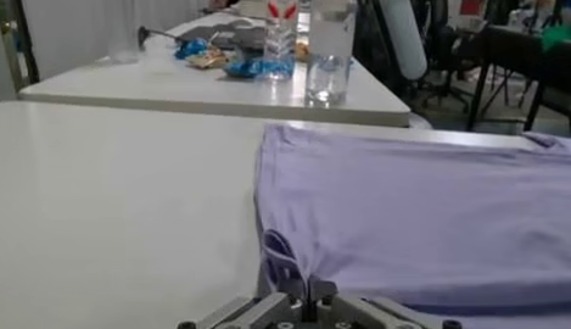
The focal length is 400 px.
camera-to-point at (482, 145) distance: 0.497 metres
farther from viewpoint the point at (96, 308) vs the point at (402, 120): the point at (402, 120)
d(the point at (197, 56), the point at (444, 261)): 0.704 metres
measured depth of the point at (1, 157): 0.379 metres
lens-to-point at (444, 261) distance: 0.269 metres
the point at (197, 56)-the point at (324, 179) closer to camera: the point at (324, 179)
